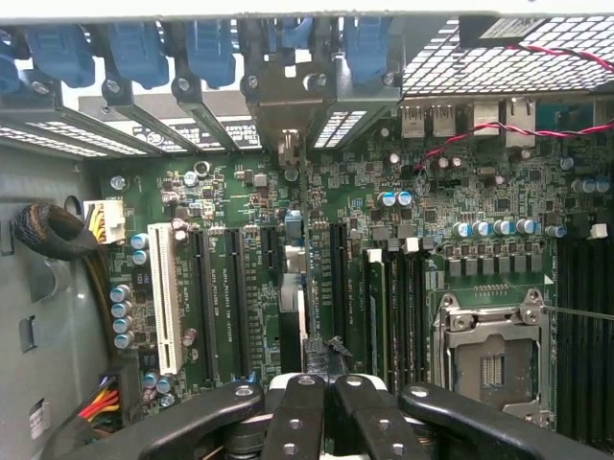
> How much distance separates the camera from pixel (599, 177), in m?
0.234 m
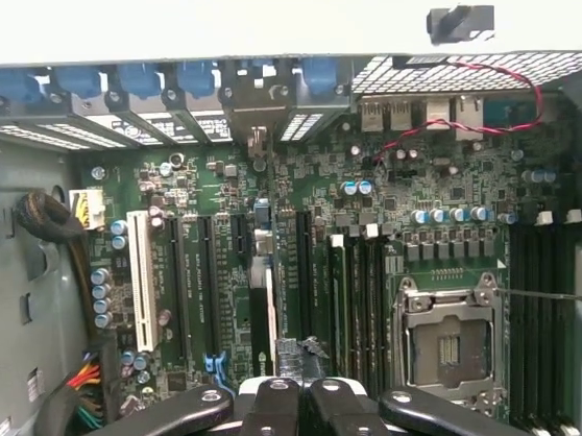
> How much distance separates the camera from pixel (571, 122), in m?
0.278 m
